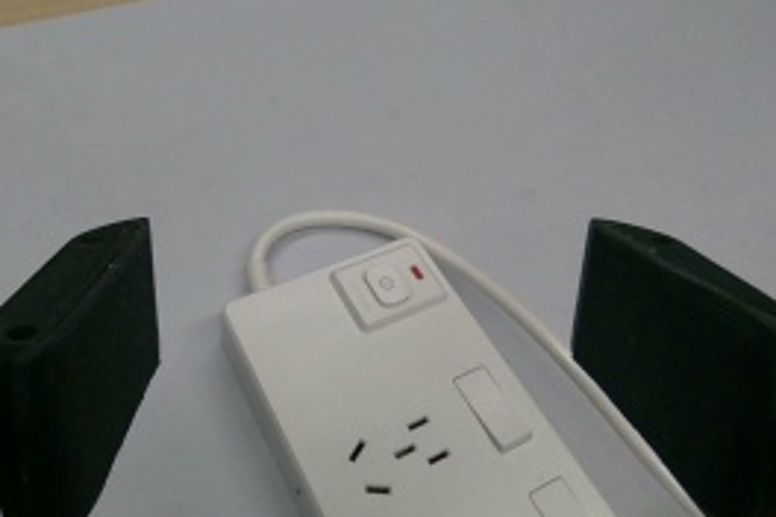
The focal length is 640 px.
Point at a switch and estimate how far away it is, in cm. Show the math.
Location: (507, 427)
Endpoints: (470, 373), (518, 444)
Size in pixels = √((518 − 470)² + (444 − 373)²) = 86 px
Real size ≈ 2.8 cm
Depth = focal length × real size ÷ size in pixels = 640 × 2.8 ÷ 86 = 20.8 cm
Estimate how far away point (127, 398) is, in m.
0.09
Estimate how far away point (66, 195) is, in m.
0.29
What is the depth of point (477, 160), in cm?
32.8
